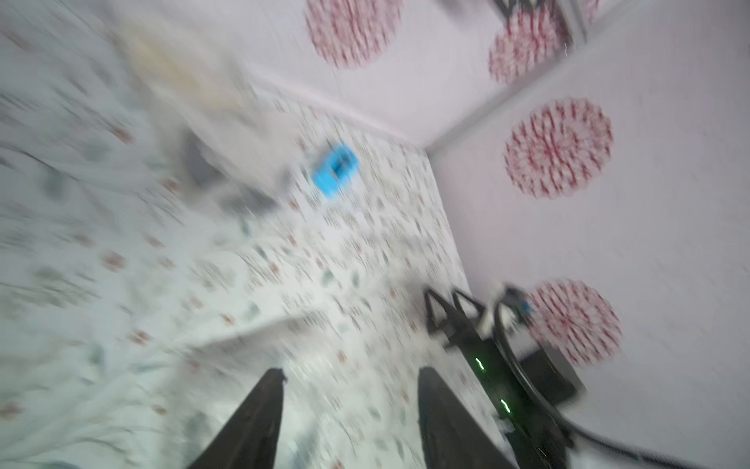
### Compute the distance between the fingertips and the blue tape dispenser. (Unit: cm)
40.8 centimetres

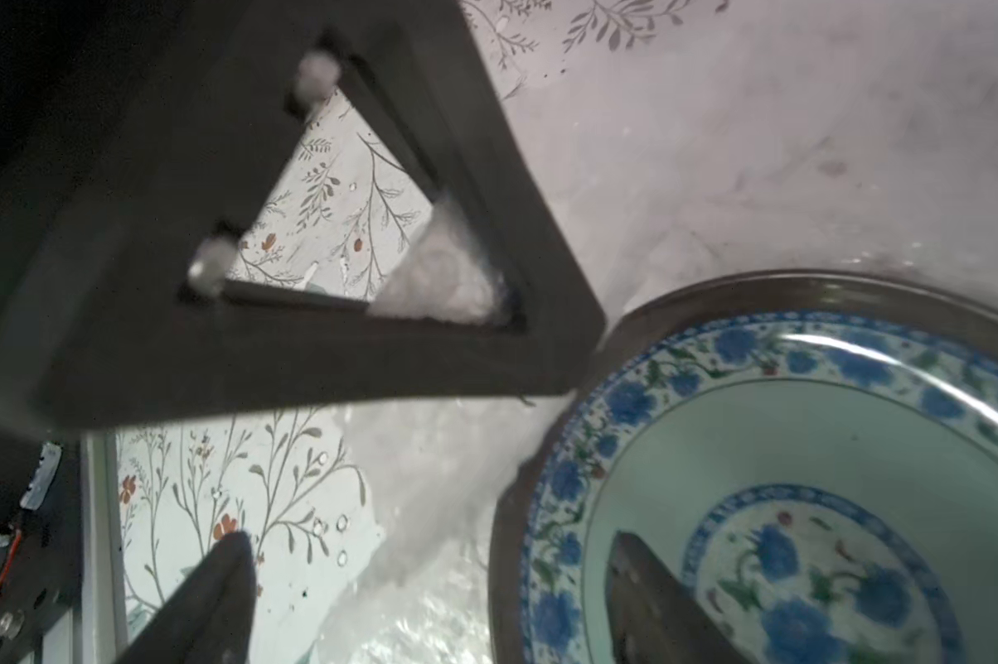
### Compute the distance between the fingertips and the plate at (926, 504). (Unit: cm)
12.1 centimetres

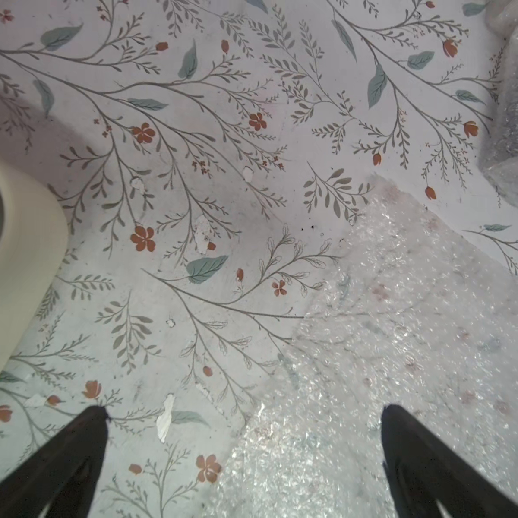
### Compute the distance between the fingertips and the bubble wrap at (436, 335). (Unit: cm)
20.6 centimetres

